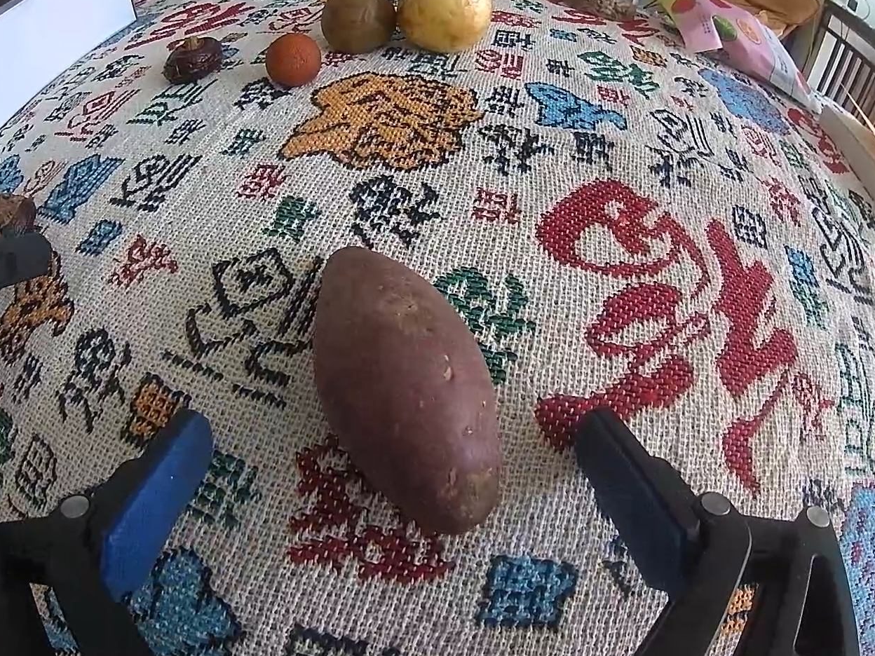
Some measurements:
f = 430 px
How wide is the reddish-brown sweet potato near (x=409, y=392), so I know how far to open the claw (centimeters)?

3.8 centimeters

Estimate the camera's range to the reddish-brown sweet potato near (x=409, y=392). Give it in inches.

3.3 inches

